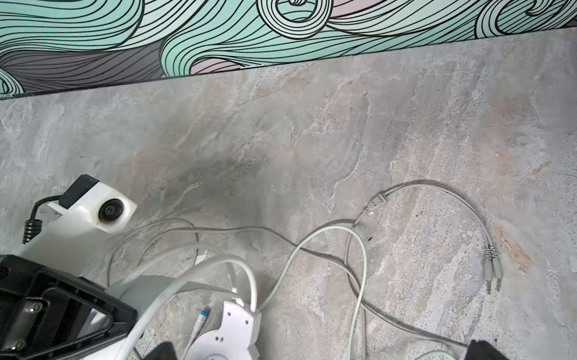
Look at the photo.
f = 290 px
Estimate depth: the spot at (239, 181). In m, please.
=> Close to 0.458 m.
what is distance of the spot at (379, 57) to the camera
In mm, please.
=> Close to 466 mm.
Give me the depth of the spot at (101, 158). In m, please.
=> The camera is 0.555 m from the spot at (101, 158).
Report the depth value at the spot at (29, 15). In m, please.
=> It's about 0.528 m away.
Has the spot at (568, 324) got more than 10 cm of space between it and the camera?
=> yes
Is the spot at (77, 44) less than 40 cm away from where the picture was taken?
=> no
